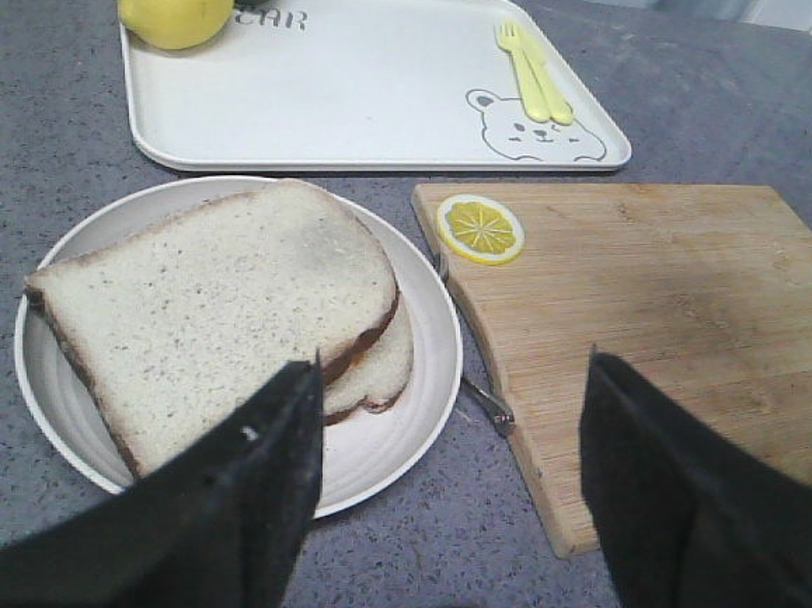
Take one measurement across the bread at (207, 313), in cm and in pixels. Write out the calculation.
Real size: about 13.8 cm
Edge pixels: (80, 377), (370, 233)
Size in the image = sqrt((370 - 80)^2 + (377 - 233)^2) = 324 px
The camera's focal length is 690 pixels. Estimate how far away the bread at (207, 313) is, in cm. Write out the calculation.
Depth = focal length * real size / size in the image = 690 * 13.8 / 324 = 29.4 cm
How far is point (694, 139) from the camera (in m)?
0.65
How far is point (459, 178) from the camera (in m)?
0.49
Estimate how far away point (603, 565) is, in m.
0.32
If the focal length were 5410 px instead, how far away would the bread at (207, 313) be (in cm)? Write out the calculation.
Depth = focal length * real size / size in the image = 5410 * 13.8 / 324 = 230.4 cm
